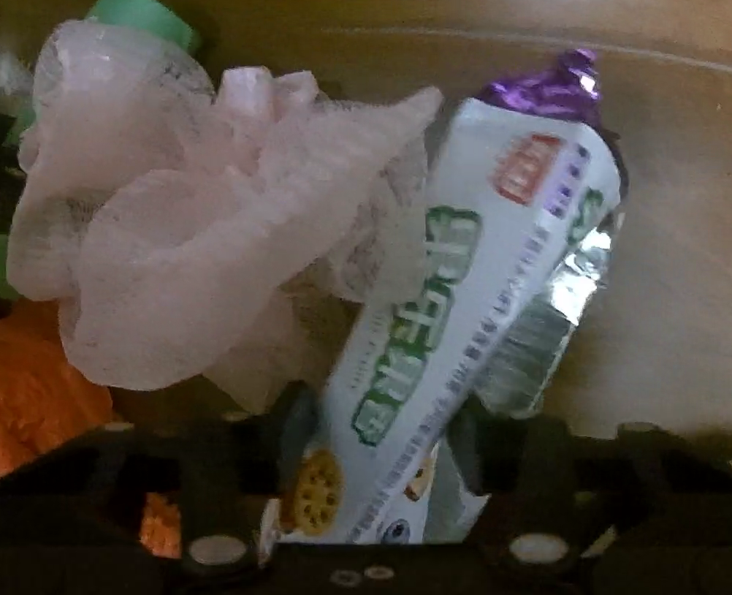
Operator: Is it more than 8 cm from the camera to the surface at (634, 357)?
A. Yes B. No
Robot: A. Yes
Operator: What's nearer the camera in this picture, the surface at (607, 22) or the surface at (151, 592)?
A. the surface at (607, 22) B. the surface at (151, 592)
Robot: B. the surface at (151, 592)
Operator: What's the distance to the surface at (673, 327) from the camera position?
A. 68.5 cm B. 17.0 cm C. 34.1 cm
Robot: B. 17.0 cm
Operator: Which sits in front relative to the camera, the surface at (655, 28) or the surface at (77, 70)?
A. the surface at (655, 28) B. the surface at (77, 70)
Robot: B. the surface at (77, 70)
